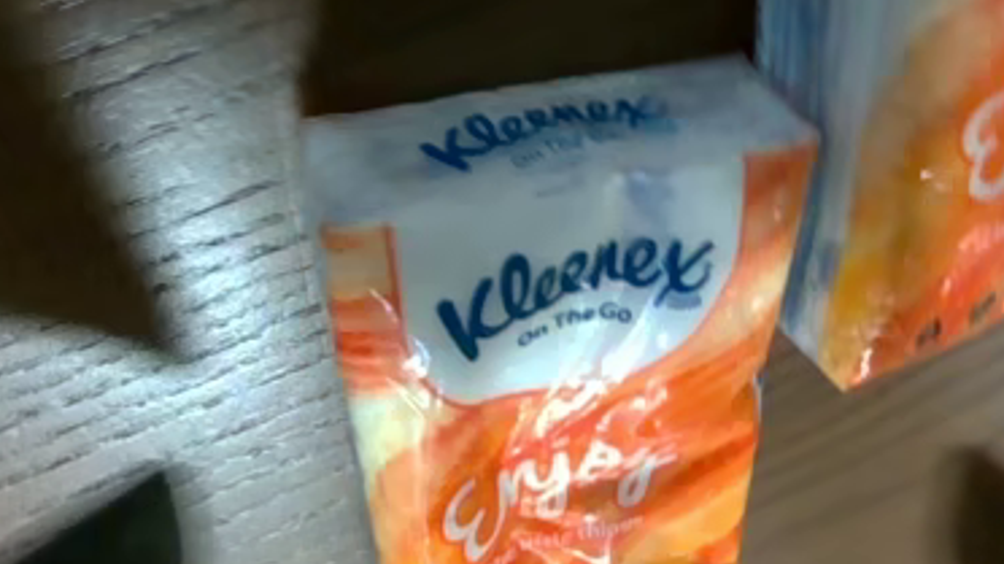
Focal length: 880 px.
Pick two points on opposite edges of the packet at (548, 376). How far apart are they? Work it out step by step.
Physical size ≈ 4.6 cm
Opposite edges: (352, 411), (769, 338)
Size in pixels = sqrt((769 - 352)^2 + (411 - 338)^2) = 423 px
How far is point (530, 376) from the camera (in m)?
0.086
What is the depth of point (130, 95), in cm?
8.7
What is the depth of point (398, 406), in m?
0.084
